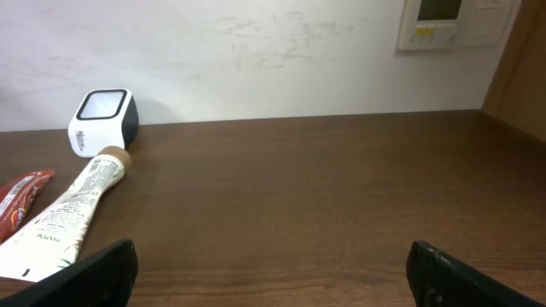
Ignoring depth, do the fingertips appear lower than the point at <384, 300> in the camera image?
no
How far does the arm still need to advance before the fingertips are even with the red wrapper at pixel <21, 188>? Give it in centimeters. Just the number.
24.2
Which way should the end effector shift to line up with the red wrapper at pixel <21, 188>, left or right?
left
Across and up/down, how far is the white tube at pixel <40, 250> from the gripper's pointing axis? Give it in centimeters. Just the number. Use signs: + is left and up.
[23.7, -13.7]
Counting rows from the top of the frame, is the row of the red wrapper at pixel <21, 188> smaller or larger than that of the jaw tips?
smaller
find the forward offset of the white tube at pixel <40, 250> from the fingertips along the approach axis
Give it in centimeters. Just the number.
14.0
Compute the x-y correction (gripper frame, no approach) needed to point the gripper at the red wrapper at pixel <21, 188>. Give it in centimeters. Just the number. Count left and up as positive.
[33.8, -12.7]
